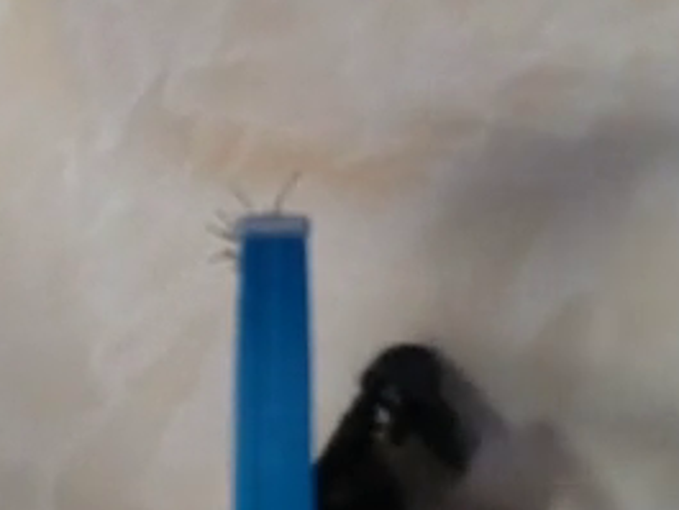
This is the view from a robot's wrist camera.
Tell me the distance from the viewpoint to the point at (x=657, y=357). Maybe 19.8 cm.
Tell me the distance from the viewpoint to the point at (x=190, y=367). Maybe 24.3 cm.
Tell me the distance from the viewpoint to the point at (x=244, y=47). Maybe 26.4 cm.
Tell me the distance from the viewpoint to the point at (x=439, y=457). Maybe 21.0 cm.
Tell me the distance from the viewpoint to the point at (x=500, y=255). Maybe 21.8 cm.
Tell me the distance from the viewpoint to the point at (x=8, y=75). Maybe 30.1 cm.
